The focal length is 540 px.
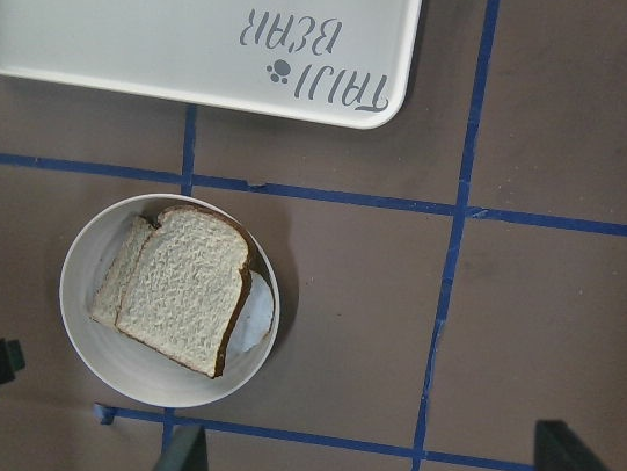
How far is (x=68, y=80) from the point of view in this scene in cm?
47.3

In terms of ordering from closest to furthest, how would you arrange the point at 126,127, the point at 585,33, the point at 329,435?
the point at 585,33 < the point at 126,127 < the point at 329,435

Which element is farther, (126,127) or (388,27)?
(126,127)

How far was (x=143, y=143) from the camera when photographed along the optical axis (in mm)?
487

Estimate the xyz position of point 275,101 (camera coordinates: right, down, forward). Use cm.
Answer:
(-3.3, -11.5, 46.7)

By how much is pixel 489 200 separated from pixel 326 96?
0.549 ft

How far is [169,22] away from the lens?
46.3cm

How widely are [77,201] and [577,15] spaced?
462mm

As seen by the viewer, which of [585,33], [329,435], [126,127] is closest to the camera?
[585,33]

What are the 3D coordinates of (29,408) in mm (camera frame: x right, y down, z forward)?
(-285, 174, 545)

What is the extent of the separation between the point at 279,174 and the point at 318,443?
10.30 inches

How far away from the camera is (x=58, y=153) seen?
1.626 ft

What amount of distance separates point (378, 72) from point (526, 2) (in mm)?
131

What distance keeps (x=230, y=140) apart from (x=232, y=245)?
96mm

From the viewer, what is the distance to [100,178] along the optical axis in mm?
497

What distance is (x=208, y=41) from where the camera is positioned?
0.463m

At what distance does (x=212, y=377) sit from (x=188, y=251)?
11.0 centimetres

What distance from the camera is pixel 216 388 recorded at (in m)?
0.502

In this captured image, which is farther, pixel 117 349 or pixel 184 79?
pixel 117 349

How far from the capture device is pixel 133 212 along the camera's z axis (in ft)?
1.587

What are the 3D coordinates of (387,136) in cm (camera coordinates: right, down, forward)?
(6.4, -8.6, 46.5)

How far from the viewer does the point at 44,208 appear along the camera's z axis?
507 millimetres

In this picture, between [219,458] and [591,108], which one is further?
[219,458]
